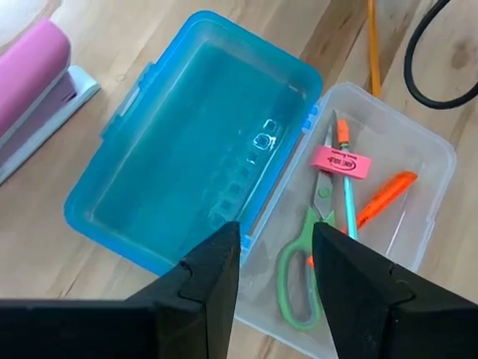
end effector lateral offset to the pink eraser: 69 mm to the right.
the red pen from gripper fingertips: 223 mm.
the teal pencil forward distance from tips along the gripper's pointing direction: 173 mm.
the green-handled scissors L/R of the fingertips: Right.
